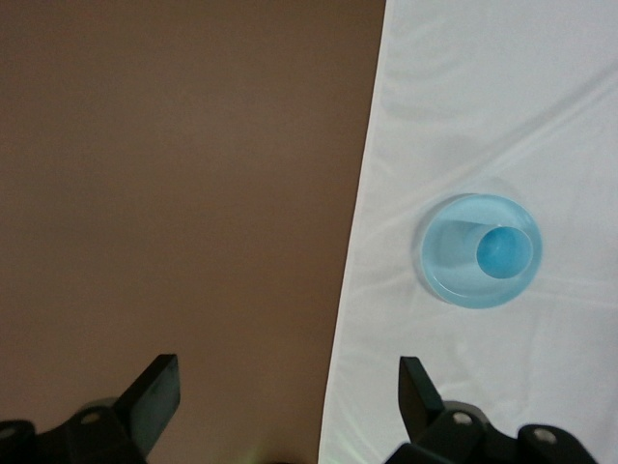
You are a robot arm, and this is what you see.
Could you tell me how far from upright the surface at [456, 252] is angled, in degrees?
about 90 deg
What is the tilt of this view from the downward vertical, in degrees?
about 11 deg
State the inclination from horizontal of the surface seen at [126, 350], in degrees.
about 0 deg
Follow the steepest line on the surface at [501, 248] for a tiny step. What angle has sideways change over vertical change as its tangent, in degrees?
about 49 deg
